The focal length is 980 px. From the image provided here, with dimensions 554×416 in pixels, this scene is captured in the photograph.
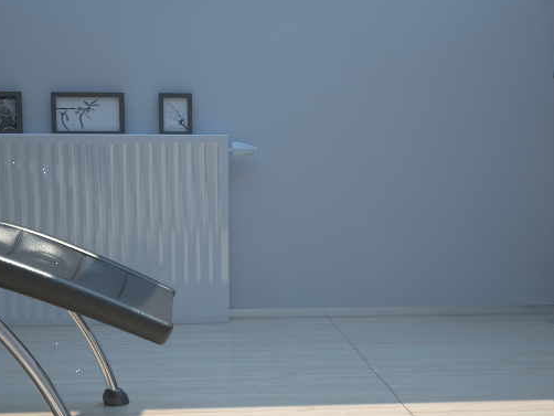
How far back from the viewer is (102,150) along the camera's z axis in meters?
4.08

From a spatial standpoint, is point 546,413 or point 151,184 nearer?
point 546,413

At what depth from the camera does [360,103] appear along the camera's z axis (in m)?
4.30

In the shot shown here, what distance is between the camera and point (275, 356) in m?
3.47

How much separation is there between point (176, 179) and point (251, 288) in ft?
1.94

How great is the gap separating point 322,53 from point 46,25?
45.8 inches

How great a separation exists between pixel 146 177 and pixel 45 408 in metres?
1.52

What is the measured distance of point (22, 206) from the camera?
160 inches

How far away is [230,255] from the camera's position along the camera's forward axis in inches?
168

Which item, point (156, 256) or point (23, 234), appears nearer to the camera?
point (23, 234)

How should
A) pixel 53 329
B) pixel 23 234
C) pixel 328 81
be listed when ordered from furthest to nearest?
pixel 328 81, pixel 53 329, pixel 23 234

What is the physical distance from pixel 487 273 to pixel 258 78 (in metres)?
1.34

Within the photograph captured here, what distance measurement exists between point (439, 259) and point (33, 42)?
198 cm

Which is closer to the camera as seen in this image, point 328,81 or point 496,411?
point 496,411

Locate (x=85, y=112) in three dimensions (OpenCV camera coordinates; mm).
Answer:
(-800, -398, 4147)

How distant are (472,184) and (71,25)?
6.10 ft

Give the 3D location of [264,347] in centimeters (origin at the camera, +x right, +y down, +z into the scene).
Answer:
(-5, 52, 365)

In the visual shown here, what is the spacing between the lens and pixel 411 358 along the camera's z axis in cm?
345

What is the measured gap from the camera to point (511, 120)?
4366 millimetres

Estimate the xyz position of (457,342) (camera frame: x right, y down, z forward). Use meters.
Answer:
(0.70, 0.52, 3.74)

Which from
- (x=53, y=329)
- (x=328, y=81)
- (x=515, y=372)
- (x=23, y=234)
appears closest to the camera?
(x=23, y=234)

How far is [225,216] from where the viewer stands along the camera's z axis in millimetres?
4142

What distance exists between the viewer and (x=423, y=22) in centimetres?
430
